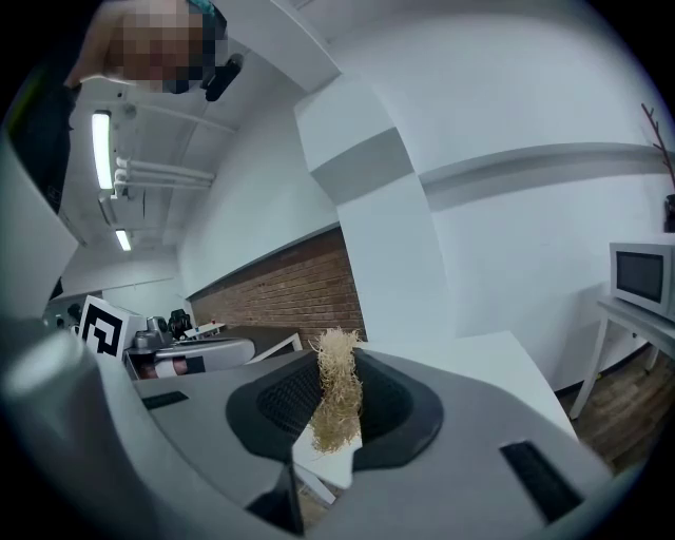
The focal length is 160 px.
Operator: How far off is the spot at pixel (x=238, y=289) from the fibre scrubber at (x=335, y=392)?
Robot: approx 195.9cm
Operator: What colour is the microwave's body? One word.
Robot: White
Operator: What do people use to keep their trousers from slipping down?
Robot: A belt
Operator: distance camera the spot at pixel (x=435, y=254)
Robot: Roughly 53.6cm.
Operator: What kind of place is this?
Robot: It is an indoor room with white walls and ceiling lights.
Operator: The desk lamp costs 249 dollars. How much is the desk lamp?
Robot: 249 dollars
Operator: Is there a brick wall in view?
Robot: Yes, a section of brick wall is visible in the background.
